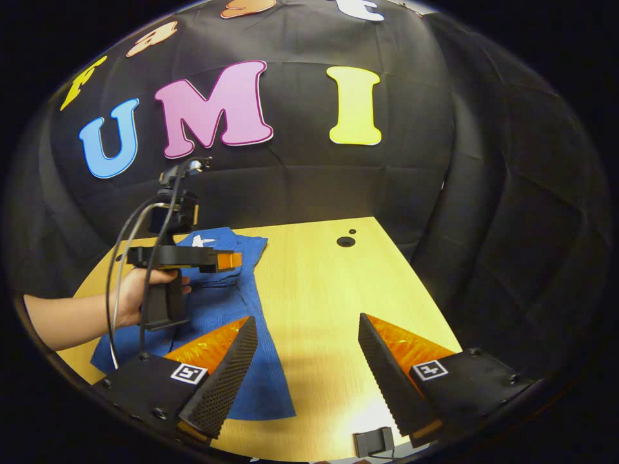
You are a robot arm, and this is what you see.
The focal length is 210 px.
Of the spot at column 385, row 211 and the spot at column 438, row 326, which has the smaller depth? the spot at column 438, row 326
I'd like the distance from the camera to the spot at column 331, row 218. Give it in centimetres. about 73.5 cm
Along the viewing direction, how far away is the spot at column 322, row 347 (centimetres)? about 29.9 cm
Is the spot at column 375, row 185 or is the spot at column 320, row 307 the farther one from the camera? the spot at column 375, row 185
